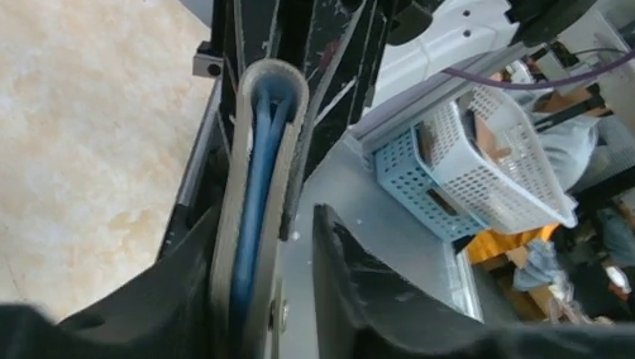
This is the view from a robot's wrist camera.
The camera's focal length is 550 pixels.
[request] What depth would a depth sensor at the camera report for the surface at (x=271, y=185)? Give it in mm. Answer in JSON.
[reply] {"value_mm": 126}
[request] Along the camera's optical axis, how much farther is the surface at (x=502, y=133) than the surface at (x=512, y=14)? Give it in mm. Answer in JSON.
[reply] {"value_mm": 615}
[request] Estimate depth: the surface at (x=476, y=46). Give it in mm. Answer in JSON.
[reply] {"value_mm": 513}
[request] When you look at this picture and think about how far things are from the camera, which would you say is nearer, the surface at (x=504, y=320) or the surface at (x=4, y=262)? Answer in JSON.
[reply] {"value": "surface at (x=4, y=262)"}
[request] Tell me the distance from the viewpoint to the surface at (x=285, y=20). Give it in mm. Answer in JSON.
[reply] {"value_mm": 182}
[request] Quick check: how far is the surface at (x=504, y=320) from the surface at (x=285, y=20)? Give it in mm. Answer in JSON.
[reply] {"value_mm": 3525}
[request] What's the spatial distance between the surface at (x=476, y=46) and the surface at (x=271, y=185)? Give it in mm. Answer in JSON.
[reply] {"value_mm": 435}
